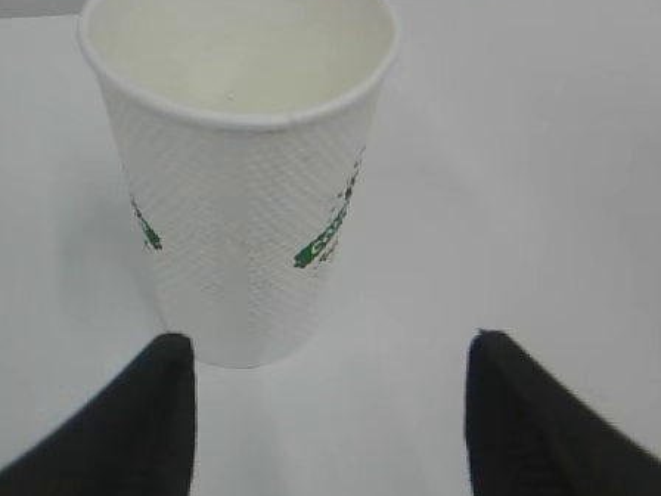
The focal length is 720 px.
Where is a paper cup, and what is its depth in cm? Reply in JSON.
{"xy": [238, 146], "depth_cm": 16.4}
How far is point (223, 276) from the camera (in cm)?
20.7
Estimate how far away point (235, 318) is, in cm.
22.4
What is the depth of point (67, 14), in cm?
43.9
